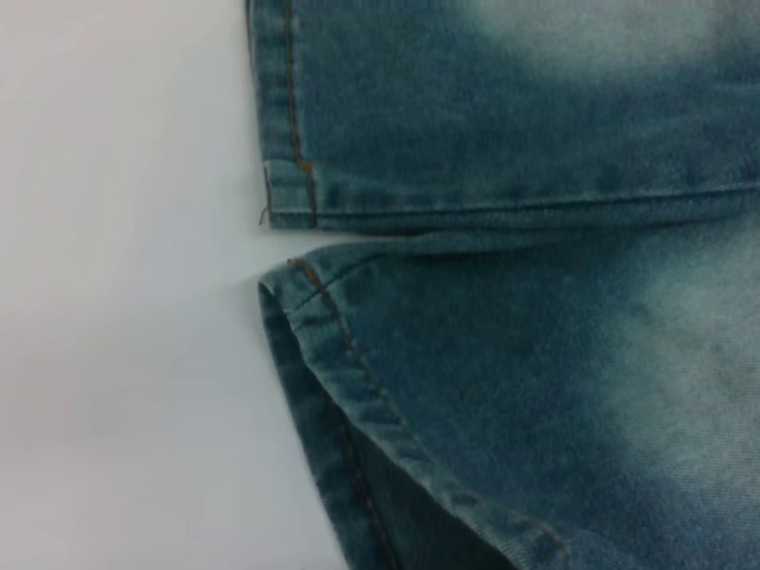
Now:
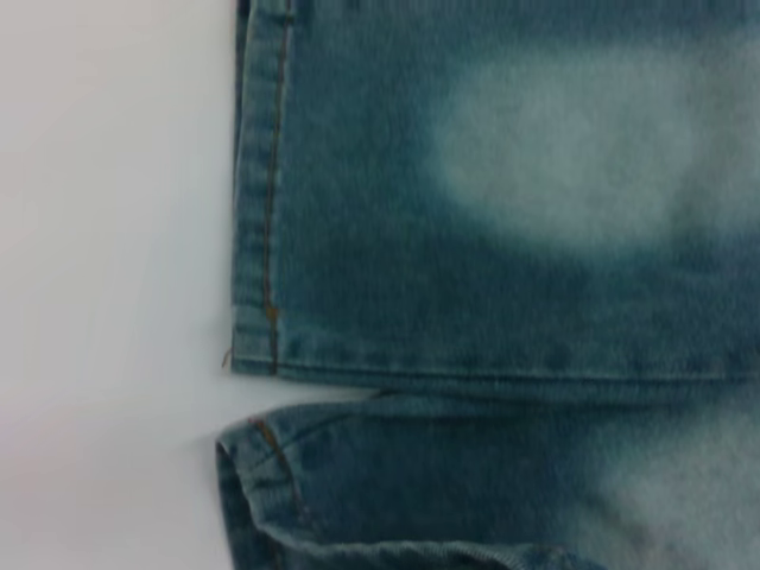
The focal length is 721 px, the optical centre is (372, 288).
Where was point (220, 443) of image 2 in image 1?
[263, 284]
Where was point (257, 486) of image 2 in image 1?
[304, 323]
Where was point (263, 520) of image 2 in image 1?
[312, 357]
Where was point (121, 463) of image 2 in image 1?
[169, 303]
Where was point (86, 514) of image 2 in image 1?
[137, 350]
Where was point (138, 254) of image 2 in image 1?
[175, 100]
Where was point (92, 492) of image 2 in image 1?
[142, 329]
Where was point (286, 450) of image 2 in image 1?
[330, 288]
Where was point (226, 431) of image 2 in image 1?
[267, 273]
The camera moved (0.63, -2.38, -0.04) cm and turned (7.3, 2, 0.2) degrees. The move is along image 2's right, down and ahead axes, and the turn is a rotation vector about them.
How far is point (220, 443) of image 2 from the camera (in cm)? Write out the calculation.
Same point in image 1: (263, 284)
Lens distortion: small
With the camera's turn undone = (263, 284) rotated by (-7.3, -2, -0.2) degrees = (236, 377)
Parallax in y = 377 − 443 = -66 px
Pixels from centre = 377 − 288 = 89 px
Depth = (focal length × move down − pixels from centre × move ahead) ÷ parallax = (721 × (-2.38) − 89 × (-0.04)) ÷ (-66) = (-1715.98 − (-3.56)) ÷ (-66) = -1712.42 ÷ (-66) = 25.9 cm
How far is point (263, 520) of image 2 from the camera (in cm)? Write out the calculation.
Same point in image 1: (312, 357)
Lens distortion: small
With the camera's turn undone = (312, 357) rotated by (-7.3, -2, -0.2) degrees = (285, 452)
Parallax in y = 452 − 520 = -68 px
Pixels from centre = 452 − 288 = 164 px
Depth = (focal length × move down − pixels from centre × move ahead) ÷ parallax = (721 × (-2.38) − 164 × (-0.04)) ÷ (-68) = (-1715.98 − (-6.56)) ÷ (-68) = -1709.42 ÷ (-68) = 25.1 cm
